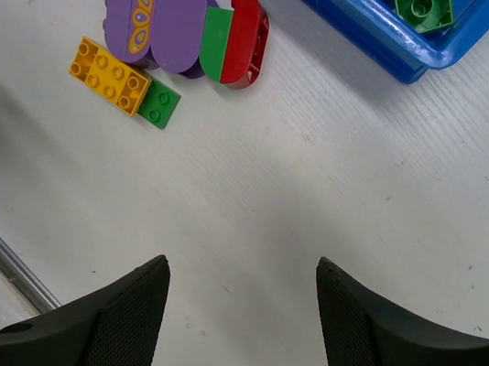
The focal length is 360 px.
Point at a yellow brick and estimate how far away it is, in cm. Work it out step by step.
Position in the image: (119, 82)
Opposite edges: (76, 55), (142, 98)
Size in pixels = √((142 - 76)² + (98 - 55)²) = 79 px
Real size ≈ 6.4 cm
Distance from the camera = focal length · real size / size in pixels = 360 · 6.4 / 79 = 29.2 cm
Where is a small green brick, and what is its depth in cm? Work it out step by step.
Position in the image: (159, 102)
Opposite edges: (150, 120), (167, 87)
Size in pixels = √((167 - 150)² + (120 - 87)²) = 37 px
Real size ≈ 3.0 cm
Distance from the camera = focal length · real size / size in pixels = 360 · 3.0 / 37 = 29.2 cm
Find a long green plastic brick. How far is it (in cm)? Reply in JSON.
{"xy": [218, 18], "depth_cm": 24.5}
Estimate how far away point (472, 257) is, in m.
0.272
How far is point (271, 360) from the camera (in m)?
0.331
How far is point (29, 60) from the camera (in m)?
0.318
